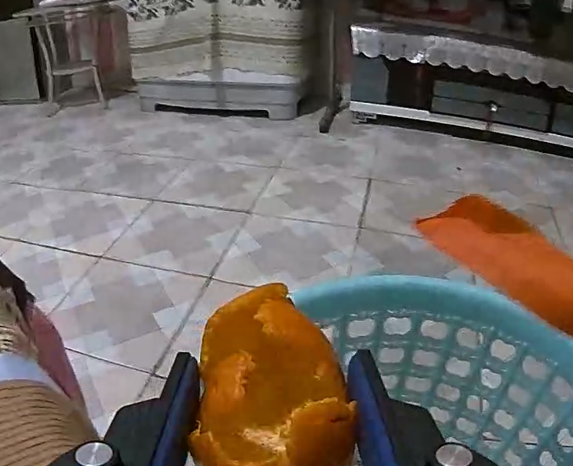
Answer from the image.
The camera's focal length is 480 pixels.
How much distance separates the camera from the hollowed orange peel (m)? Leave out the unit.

0.10

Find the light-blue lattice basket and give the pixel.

(497, 375)

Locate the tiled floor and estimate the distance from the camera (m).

(146, 204), 1.39 meters

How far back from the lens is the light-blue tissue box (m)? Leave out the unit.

not in frame

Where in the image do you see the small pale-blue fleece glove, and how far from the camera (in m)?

no small pale-blue fleece glove in view

